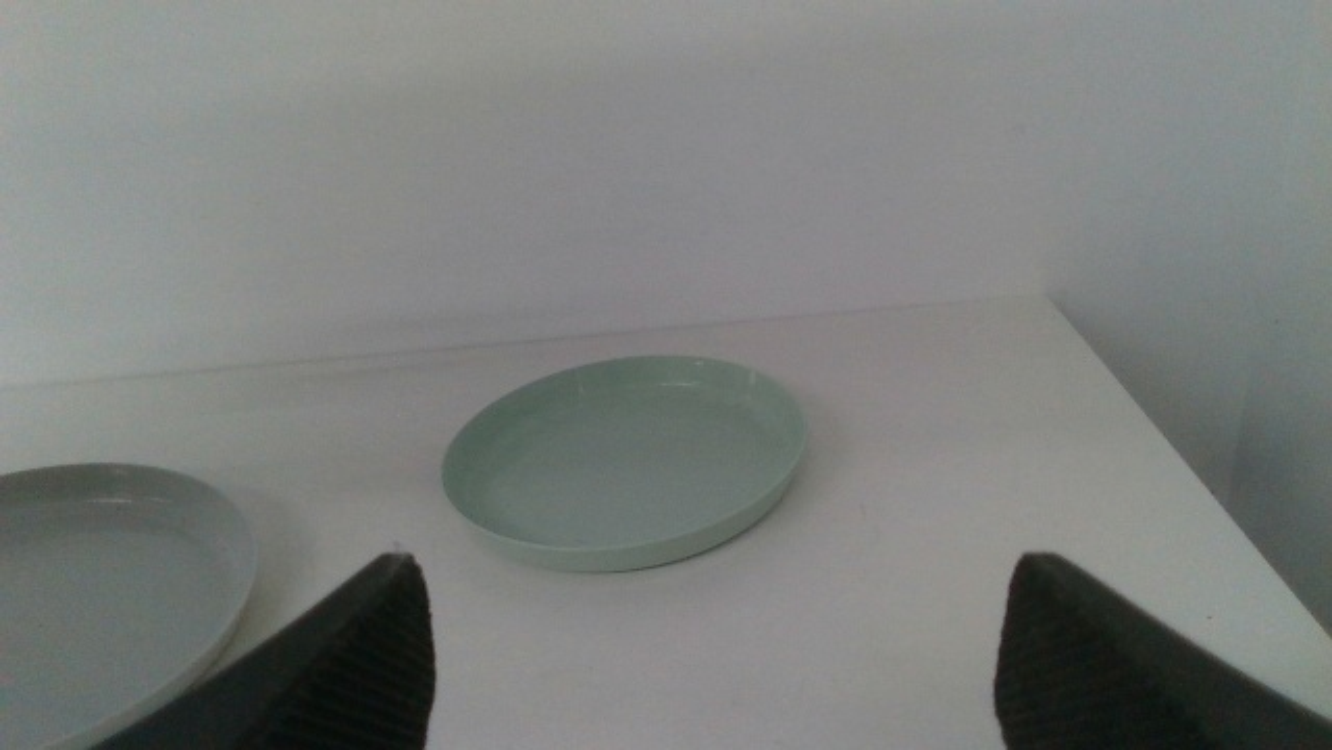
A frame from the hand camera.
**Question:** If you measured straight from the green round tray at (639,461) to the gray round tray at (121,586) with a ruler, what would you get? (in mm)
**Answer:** 250

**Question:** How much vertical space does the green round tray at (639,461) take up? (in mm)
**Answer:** 18

